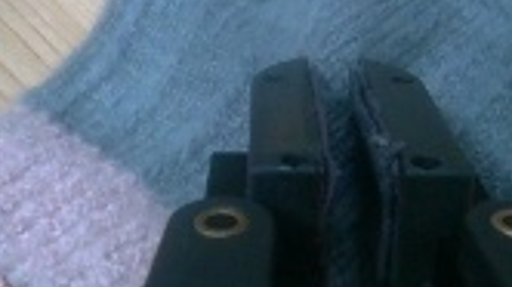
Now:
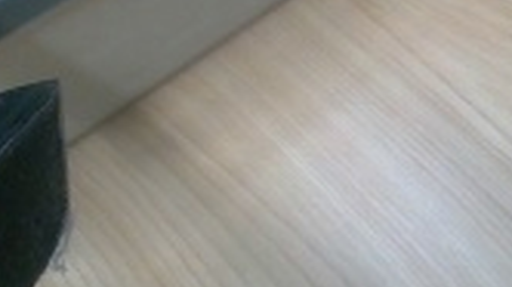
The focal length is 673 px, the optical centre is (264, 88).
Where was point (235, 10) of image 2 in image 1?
out of view
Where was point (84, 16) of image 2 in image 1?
out of view
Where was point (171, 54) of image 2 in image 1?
out of view
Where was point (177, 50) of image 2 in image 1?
out of view
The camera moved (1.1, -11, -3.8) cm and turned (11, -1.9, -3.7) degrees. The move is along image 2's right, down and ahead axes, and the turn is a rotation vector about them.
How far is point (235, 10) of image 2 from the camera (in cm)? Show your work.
Match in image 1: out of view, so can't triangulate
Depth by eye ~ 29.8 cm
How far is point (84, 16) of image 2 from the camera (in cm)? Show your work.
Match in image 1: out of view, so can't triangulate
Depth by eye ~ 24.4 cm
